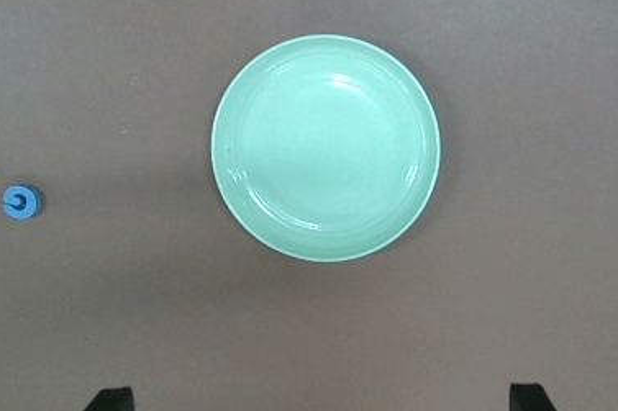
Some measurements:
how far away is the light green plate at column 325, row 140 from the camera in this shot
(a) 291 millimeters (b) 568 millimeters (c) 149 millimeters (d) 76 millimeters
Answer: (b)
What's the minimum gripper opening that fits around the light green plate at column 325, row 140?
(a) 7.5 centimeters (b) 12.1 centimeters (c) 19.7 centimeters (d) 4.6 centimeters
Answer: (c)
